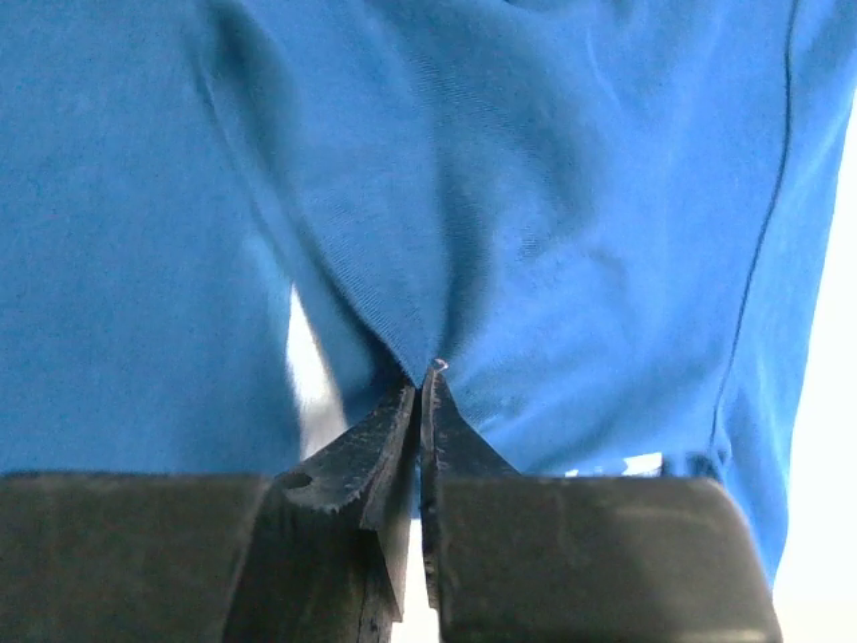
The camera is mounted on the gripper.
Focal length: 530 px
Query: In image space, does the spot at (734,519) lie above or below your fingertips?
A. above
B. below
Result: B
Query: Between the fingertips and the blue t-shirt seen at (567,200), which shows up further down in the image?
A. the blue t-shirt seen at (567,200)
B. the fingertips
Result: B
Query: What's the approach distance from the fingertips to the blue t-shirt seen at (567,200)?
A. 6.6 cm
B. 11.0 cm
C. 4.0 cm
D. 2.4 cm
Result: C
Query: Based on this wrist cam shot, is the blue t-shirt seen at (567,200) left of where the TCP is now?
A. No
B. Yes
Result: A
